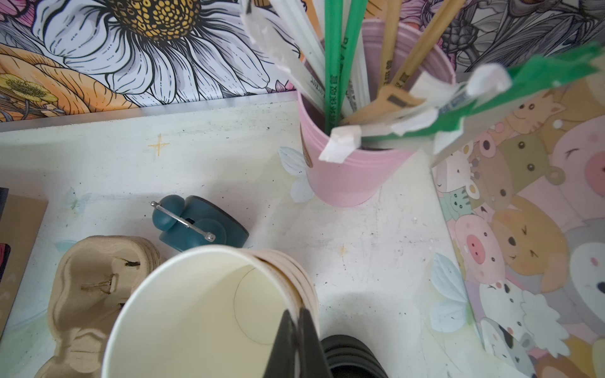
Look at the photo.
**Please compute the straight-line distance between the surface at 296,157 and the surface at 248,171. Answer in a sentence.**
Measured in 3D, the distance from the surface at 296,157 to the surface at 248,171 is 7.2cm.

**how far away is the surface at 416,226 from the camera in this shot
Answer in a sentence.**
The estimated depth of the surface at 416,226 from the camera is 27.4cm.

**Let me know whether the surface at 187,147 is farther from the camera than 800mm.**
No.

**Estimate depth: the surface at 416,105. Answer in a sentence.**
Measured from the camera, the surface at 416,105 is 7.7cm away.

